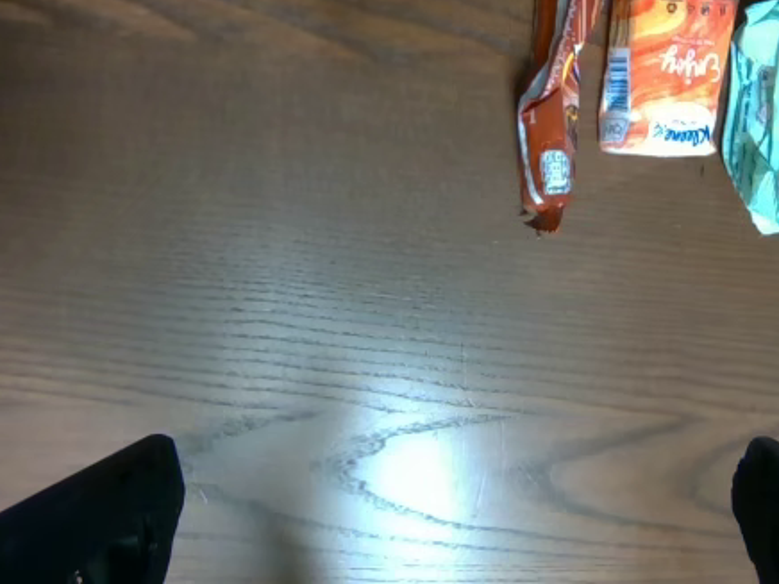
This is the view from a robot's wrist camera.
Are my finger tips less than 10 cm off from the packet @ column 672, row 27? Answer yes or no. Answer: No
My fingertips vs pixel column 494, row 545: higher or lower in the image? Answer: Higher
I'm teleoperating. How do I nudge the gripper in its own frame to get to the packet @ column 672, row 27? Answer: Right by 9.6 cm, up by 5.4 cm, forward by 20.6 cm
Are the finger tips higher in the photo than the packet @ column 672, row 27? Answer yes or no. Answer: No
